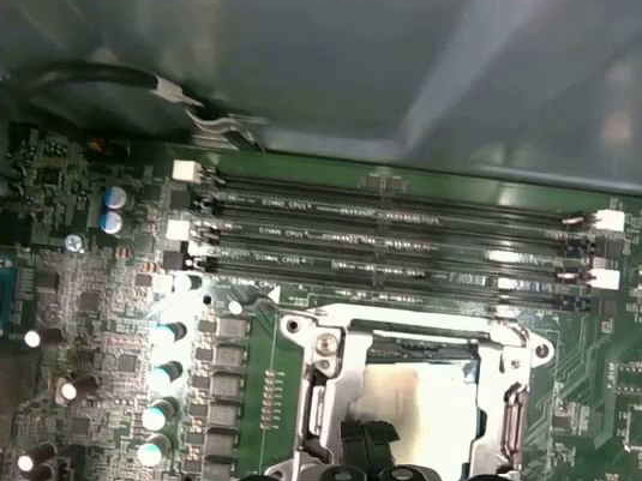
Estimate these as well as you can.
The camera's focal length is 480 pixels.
From the lens, the point at (294, 154) is about 7 inches away.
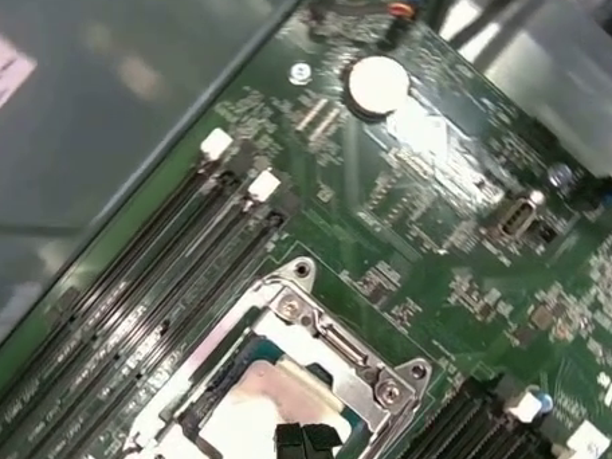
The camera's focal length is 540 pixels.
From the lens, the cpu cover seen at (361, 365) is about 7 inches away.
